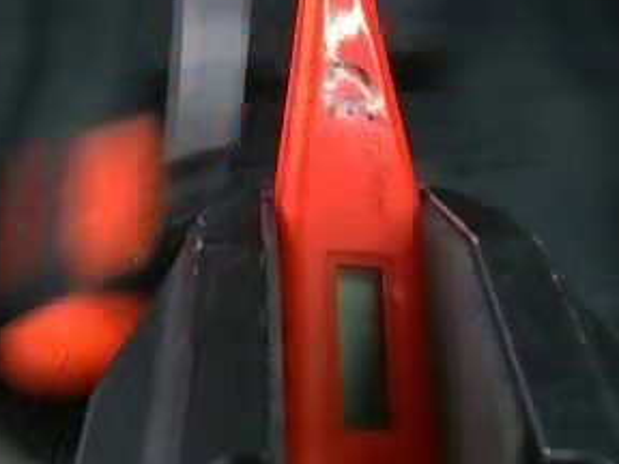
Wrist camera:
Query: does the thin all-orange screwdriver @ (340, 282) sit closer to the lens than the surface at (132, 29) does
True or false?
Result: true
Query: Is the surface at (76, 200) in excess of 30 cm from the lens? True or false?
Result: false
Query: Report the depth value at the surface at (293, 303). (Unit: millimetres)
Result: Roughly 84 mm from the viewpoint.
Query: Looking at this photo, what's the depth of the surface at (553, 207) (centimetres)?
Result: That's 15.6 cm.
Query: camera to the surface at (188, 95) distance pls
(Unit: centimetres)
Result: The depth is 15.9 cm.
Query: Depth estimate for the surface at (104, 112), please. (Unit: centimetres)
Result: That's 15.5 cm.
